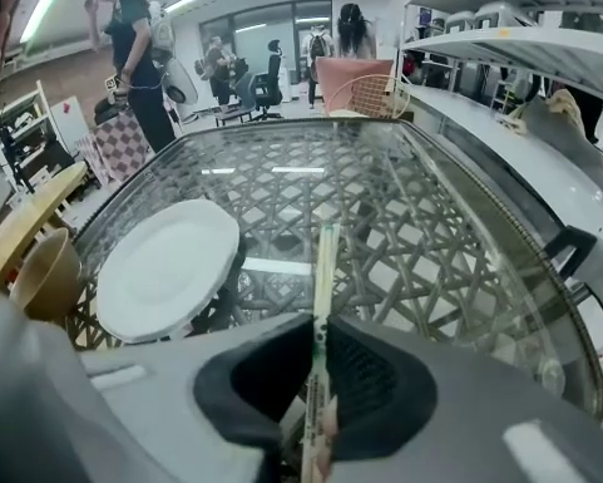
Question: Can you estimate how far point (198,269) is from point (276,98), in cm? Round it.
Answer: 304 cm.

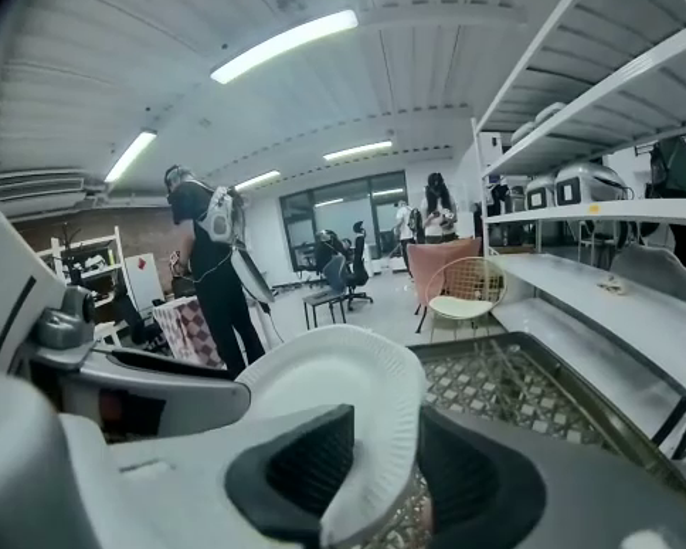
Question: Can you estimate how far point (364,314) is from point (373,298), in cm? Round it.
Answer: 68 cm.

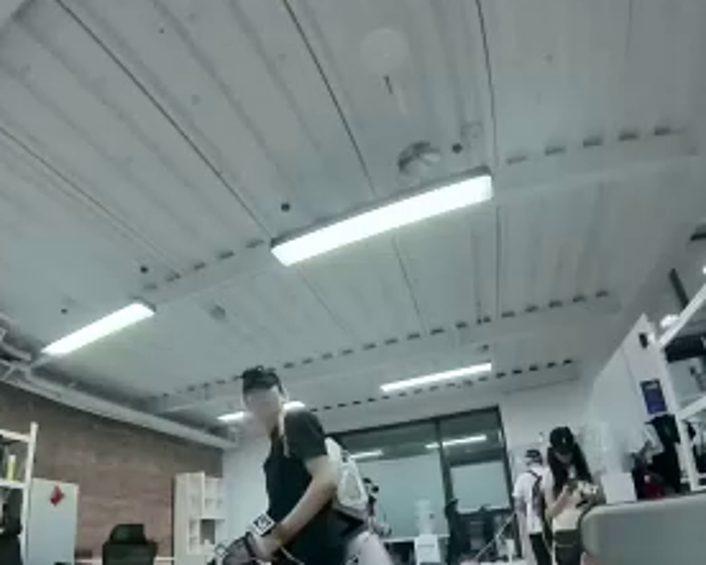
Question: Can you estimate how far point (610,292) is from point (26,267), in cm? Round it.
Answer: 509 cm.

